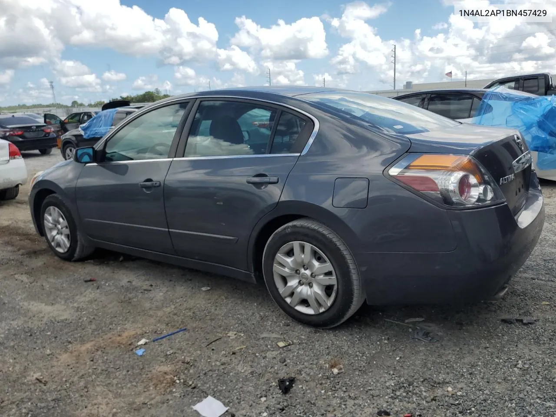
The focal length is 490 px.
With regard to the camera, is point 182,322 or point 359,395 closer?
point 359,395

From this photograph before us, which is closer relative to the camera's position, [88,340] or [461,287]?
[461,287]

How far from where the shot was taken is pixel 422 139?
2898 millimetres

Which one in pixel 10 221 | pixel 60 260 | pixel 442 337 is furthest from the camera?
pixel 10 221

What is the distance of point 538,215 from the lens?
3193 millimetres

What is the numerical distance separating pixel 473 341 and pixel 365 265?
32.2 inches

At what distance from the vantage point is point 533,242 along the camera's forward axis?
10.0 ft

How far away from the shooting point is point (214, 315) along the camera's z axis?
352cm

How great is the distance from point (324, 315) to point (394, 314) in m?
0.58

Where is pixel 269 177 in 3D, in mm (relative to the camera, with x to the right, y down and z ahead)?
(-52, -198, 3188)

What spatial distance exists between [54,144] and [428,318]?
16.3 metres

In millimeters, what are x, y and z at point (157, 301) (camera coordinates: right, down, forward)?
(-938, 723, 3816)

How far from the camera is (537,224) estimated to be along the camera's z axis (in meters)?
3.14

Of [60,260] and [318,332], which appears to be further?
[60,260]

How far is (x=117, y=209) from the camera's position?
4129 millimetres

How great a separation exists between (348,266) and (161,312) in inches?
59.0

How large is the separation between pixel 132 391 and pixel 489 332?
7.05 feet

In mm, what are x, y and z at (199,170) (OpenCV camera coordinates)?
(-569, -273, 3570)

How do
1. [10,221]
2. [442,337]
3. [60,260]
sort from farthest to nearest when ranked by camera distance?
1. [10,221]
2. [60,260]
3. [442,337]

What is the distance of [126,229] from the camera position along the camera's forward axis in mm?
4121

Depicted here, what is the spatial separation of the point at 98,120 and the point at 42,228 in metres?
8.49

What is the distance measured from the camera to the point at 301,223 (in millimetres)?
3070

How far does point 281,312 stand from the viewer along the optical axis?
351 cm
